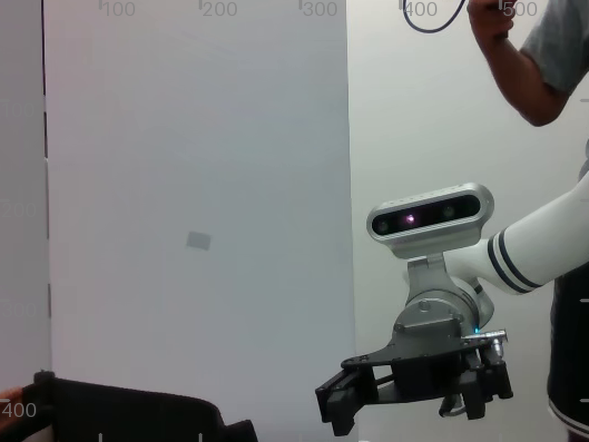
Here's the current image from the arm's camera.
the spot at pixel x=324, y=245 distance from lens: 79.7 centimetres
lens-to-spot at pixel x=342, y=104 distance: 78.7 centimetres
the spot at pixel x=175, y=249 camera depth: 81.5 centimetres
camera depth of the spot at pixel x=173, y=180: 81.0 centimetres
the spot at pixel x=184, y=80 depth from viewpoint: 80.1 centimetres
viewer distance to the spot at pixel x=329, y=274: 79.7 centimetres
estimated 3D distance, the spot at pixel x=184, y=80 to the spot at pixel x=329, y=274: 28.4 centimetres
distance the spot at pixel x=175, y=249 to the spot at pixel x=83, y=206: 12.1 centimetres
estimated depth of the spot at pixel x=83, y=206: 82.0 centimetres
